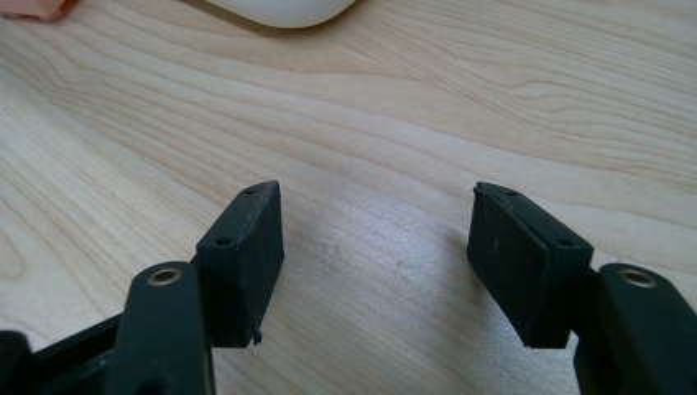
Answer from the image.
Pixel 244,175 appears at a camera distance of 12 centimetres.
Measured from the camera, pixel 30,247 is 11 centimetres away.
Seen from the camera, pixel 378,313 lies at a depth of 10 centimetres.
